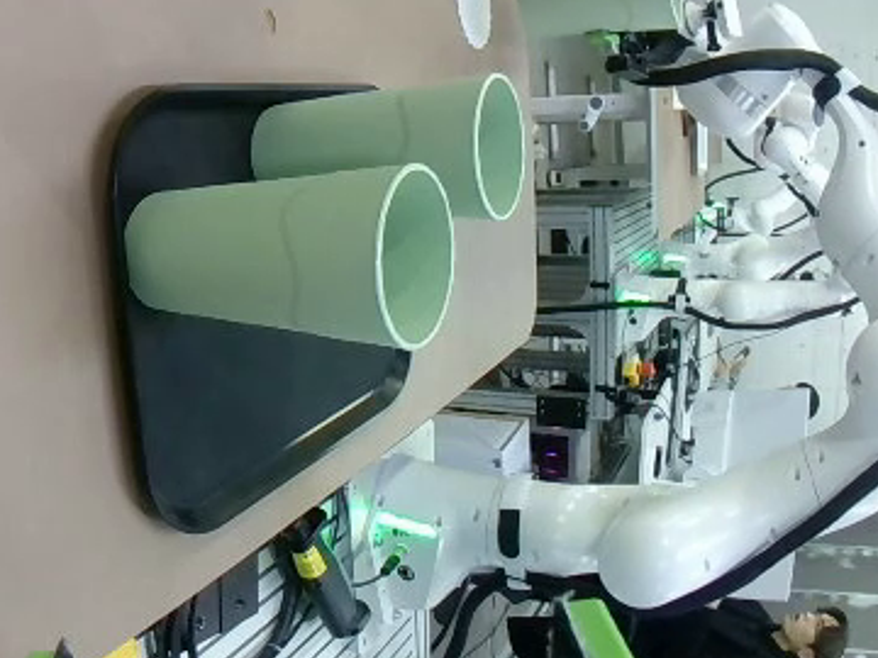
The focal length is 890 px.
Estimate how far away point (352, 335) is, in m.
0.402
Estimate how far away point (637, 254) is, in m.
2.838
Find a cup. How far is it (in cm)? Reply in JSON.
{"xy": [464, 130], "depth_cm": 47.0}
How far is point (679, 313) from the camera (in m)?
2.776
